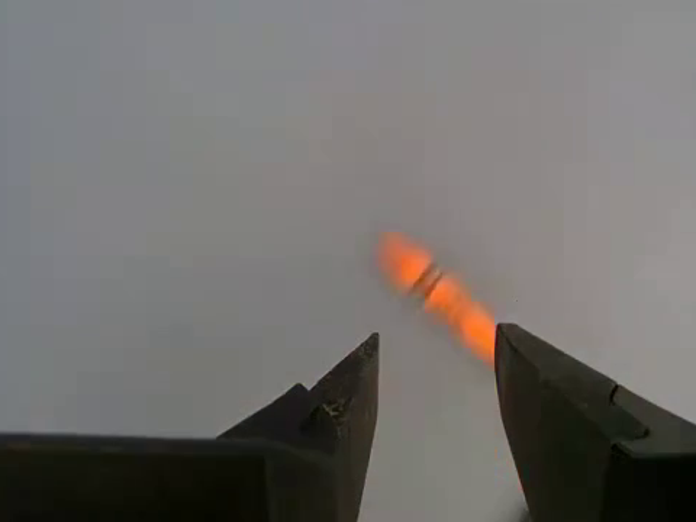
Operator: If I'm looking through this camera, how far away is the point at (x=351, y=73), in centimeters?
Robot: It's roughly 16.9 cm from the lens.
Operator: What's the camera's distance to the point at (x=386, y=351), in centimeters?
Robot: Approximately 17.0 cm.
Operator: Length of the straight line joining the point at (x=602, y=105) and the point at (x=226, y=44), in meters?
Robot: 0.157 m or so.
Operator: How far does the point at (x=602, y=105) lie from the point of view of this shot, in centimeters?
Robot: It's roughly 19.8 cm from the lens.
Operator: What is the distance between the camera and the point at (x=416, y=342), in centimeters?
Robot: 17.3 cm from the camera.
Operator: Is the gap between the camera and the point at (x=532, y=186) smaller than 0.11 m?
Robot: no
